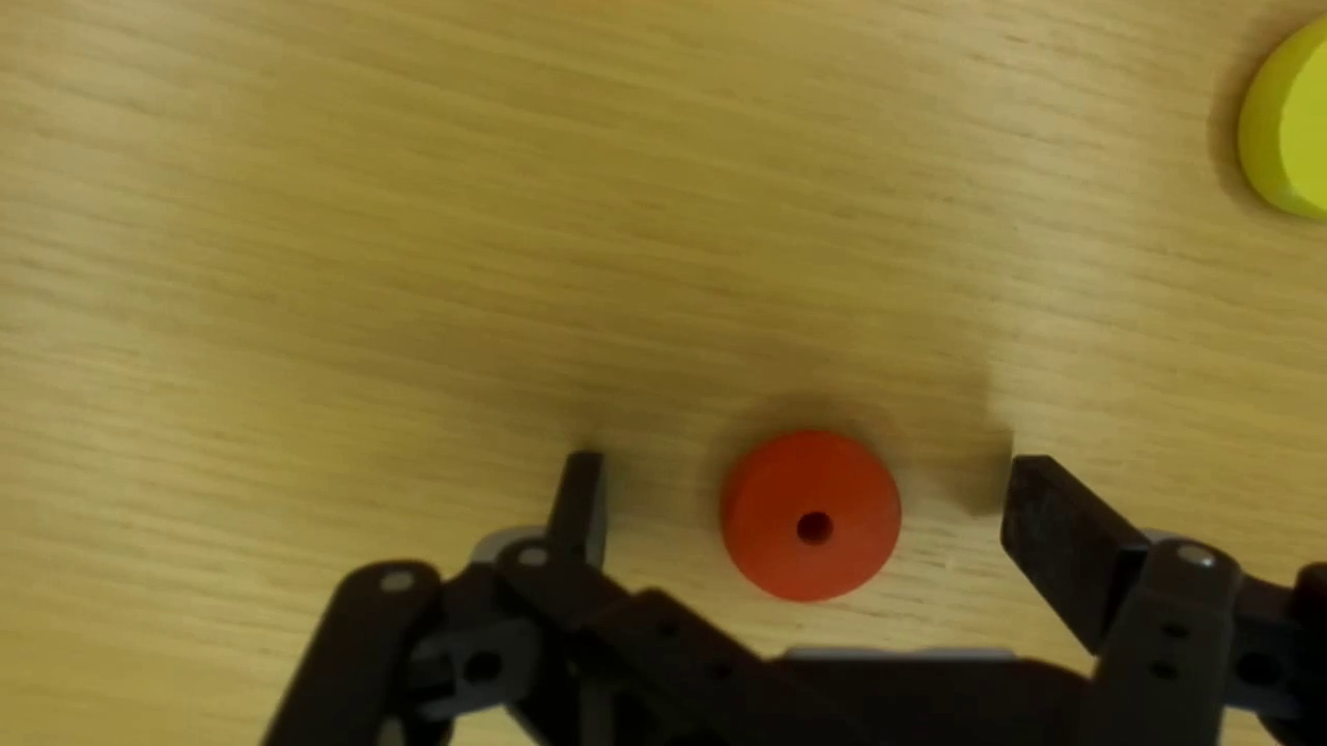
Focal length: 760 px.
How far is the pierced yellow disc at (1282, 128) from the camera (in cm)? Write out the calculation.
Actual size ~ 3.0 cm
Edge pixels: (1282, 44), (1282, 208)
Apparent size = 208 - 44 = 164 px
Depth = focal length * actual size / apparent size = 760 * 3.0 / 164 = 13.9 cm
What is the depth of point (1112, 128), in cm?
14.4
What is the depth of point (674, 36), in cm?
13.4
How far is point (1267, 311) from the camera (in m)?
0.157
